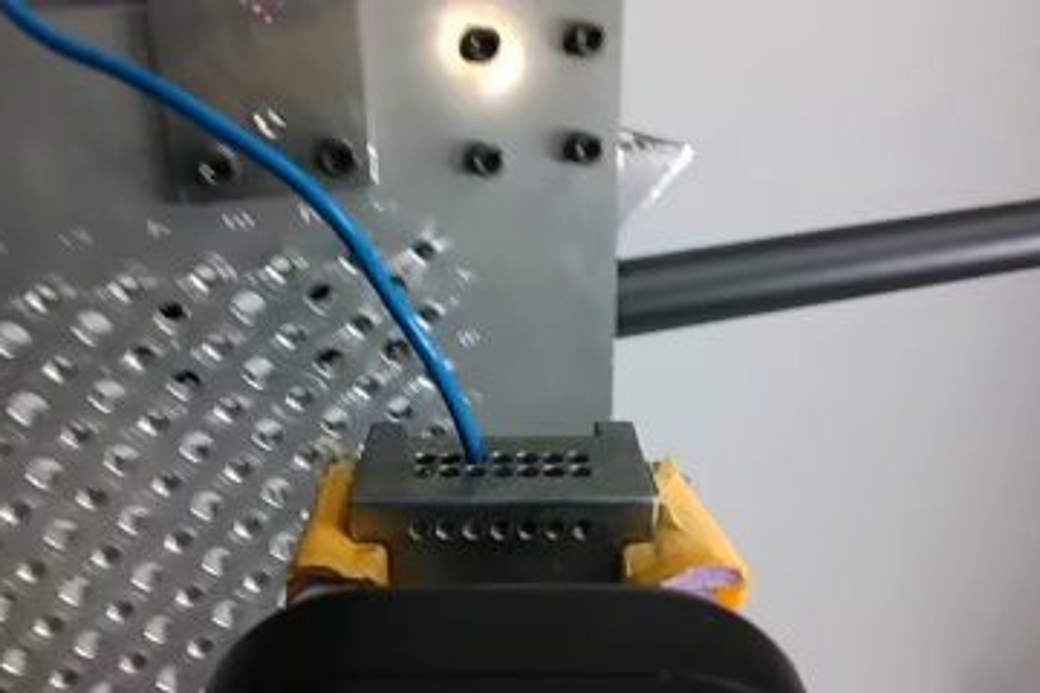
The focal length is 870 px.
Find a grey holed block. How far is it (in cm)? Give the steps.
Position in the image: (501, 506)
Opposite edges: (348, 503), (657, 503)
Size in the image = 657 − 348 = 309 px
Real size ≈ 4.2 cm
Distance from the camera = focal length × real size ÷ size in the image = 870 × 4.2 ÷ 309 = 11.8 cm
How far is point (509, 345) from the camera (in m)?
0.271
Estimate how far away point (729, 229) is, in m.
0.332
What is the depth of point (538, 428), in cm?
28.6
